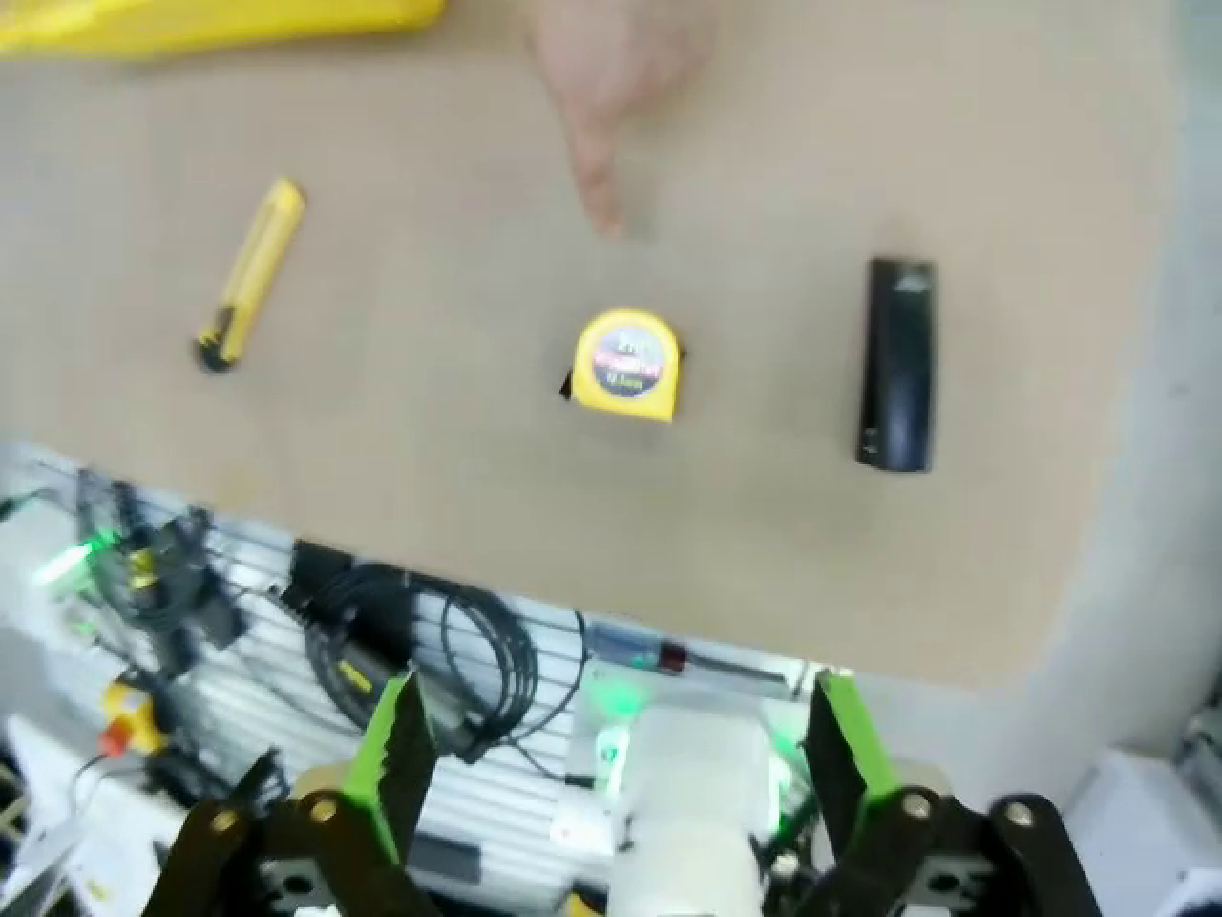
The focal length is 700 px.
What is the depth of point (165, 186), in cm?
41.2
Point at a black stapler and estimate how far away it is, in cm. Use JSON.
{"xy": [898, 365], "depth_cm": 33.8}
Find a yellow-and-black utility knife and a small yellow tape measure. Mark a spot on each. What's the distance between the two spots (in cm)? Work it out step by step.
Yellow-and-black utility knife: at (251, 274), depth ≈ 41.1 cm
Small yellow tape measure: at (625, 365), depth ≈ 38.0 cm
Gap across the image ≈ 26.1 cm
Depth gap = 41.1 - 38.0 = 3.1 cm
Total distance = sqrt(gap across the image^2 + depth gap^2) = sqrt(26.1^2 + 3.1^2) = 26.3 cm
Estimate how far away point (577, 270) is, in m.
0.392
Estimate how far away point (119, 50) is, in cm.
34.1
